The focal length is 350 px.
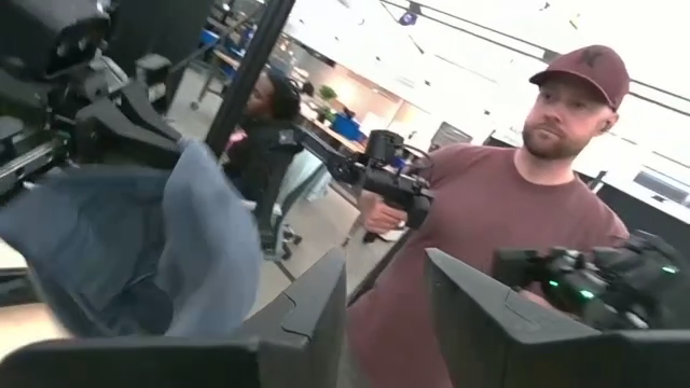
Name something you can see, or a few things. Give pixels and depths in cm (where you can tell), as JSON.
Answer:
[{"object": "blue hat", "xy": [141, 248]}, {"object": "maroon shirt", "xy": [485, 217], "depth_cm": 77.0}]

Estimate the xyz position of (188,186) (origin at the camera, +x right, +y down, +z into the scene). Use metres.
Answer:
(-0.113, -0.007, 0.246)

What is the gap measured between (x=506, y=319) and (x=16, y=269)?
825 millimetres

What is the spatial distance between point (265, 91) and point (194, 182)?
57.23 inches

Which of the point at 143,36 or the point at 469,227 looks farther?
the point at 143,36

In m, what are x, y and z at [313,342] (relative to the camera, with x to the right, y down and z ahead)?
(-0.006, 0.025, 0.061)

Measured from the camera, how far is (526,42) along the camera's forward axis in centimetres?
249.1

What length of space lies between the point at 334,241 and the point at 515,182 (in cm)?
324.2

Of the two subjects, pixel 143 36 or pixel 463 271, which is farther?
pixel 143 36

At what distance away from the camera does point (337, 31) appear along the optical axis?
17.743 feet

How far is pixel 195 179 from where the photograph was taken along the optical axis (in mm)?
249

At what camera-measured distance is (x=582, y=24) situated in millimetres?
2077

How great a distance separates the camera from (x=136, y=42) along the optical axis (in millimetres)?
4275

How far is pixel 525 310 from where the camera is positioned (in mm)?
64

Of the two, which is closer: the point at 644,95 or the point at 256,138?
the point at 256,138

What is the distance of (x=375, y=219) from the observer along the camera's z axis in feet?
2.487

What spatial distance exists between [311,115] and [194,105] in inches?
86.69

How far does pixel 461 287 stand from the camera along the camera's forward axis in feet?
0.250
